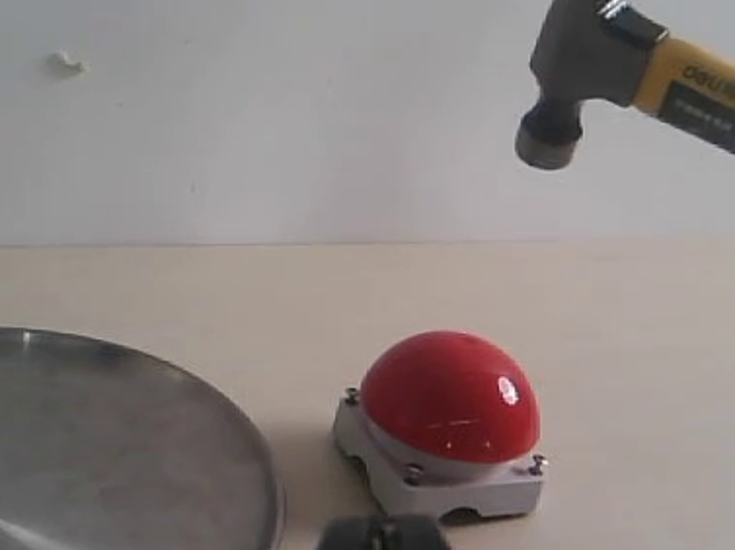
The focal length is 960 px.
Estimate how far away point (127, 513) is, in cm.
42.8
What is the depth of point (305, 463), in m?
0.491
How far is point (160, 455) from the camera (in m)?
0.466
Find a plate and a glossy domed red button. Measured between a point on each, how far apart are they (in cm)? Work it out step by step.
Plate: at (6, 521), depth ≈ 41.1 cm
Glossy domed red button: at (443, 392), depth ≈ 45.1 cm
Difference across the image ≈ 19.7 cm
Depth difference = 45.1 - 41.1 = 4.0 cm
Straight-line distance = sqrt(difference across the image^2 + depth difference^2) = sqrt(19.7^2 + 4.0^2) = 20.1 cm
